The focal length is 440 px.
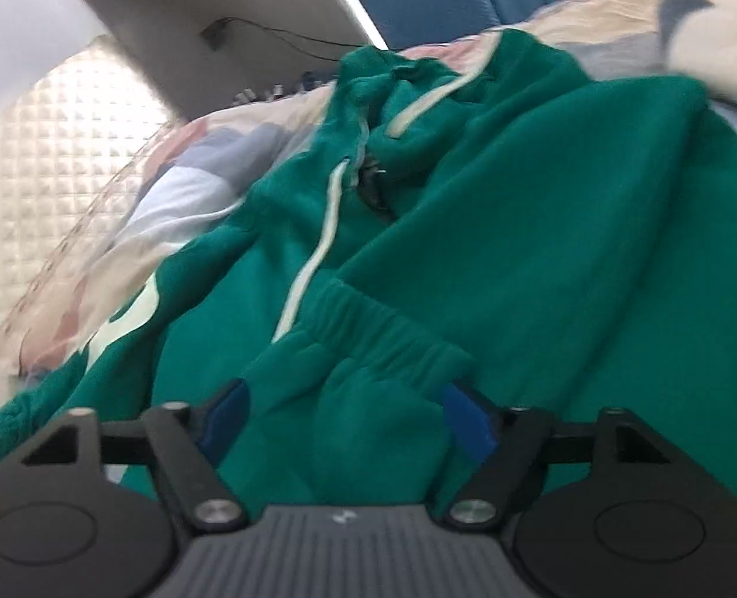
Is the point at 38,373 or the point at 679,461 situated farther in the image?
the point at 38,373

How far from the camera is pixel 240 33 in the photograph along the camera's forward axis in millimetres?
1320

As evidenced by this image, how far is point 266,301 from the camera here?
382 millimetres

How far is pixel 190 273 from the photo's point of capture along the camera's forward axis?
0.440 meters

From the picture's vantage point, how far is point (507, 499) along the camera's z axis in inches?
2.45

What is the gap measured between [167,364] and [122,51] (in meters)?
1.118

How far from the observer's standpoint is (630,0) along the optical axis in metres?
0.418

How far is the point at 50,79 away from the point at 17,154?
24.4 cm

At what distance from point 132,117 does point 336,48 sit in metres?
0.727

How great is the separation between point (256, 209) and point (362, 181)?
0.151m

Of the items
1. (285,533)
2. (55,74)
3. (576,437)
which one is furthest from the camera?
(55,74)

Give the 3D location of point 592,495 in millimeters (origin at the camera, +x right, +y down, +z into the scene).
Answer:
(36, 31, 58)

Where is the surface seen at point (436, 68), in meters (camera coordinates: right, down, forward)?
(0.090, -0.292, 0.498)

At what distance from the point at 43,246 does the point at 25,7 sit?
906mm

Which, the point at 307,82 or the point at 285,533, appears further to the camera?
the point at 307,82

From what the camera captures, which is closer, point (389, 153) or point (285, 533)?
point (285, 533)

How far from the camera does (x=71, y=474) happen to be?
0.056 metres

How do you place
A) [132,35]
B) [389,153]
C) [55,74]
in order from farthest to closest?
[132,35] > [55,74] > [389,153]

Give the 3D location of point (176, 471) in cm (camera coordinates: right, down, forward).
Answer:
(-3.3, 3.1, 6.7)

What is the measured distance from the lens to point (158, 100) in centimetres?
106.3

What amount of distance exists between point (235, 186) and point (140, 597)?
0.677 m

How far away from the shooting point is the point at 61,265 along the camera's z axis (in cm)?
80.8

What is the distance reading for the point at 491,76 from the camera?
12.72 inches
